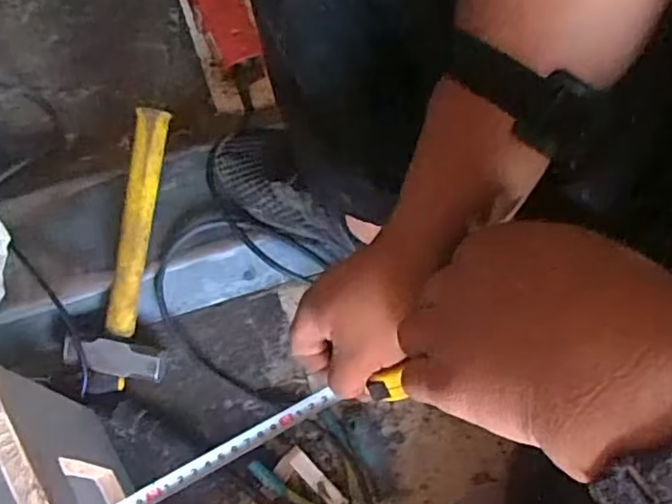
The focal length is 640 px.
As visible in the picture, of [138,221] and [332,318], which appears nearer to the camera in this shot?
[332,318]

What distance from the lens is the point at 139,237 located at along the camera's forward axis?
2.186 ft

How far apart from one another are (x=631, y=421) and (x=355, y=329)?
196 millimetres

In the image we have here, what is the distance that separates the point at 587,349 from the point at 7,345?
2.037 ft

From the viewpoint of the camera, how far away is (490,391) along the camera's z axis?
243 mm

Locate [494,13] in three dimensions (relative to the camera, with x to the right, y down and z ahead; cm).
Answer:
(7.2, -10.7, 32.0)

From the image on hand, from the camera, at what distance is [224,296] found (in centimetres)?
71.6

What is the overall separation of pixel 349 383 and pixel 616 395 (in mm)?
208

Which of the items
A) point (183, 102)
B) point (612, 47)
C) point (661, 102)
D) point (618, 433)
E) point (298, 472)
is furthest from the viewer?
point (183, 102)

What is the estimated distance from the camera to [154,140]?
0.673m

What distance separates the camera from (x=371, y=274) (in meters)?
0.371

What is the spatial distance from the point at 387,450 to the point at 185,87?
502mm

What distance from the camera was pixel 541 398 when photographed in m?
0.222

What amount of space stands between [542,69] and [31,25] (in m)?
0.726

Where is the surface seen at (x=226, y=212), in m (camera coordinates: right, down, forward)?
(-0.125, -0.040, 0.719)

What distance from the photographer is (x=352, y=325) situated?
37.9cm

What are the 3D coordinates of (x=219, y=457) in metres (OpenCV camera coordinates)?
(-0.078, 0.138, 0.405)

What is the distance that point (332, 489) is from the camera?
636mm

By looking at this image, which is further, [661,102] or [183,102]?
[183,102]

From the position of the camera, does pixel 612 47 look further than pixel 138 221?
No

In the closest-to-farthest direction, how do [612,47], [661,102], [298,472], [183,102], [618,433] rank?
[618,433]
[612,47]
[661,102]
[298,472]
[183,102]

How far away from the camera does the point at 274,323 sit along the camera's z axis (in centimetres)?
72.2
